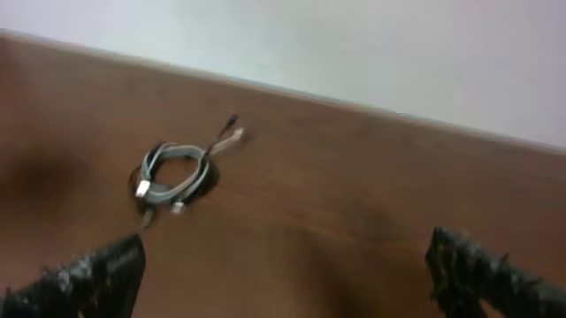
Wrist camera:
Horizontally, the coil at (172, 155) is offset from the gripper to the left.
Counting only the direction the gripper points, the coil at (172, 155) is ahead of the jaw tips by thirty-eight centimetres.
